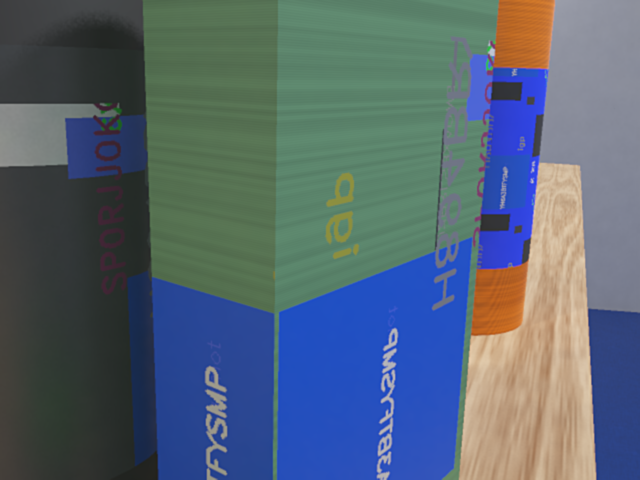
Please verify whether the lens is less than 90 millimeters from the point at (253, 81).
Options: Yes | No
No
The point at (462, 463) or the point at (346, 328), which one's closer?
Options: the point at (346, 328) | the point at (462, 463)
the point at (346, 328)
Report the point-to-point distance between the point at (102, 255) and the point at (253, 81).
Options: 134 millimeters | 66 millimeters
66 millimeters
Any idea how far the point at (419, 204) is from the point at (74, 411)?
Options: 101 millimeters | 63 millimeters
101 millimeters
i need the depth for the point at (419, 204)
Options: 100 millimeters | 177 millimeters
177 millimeters
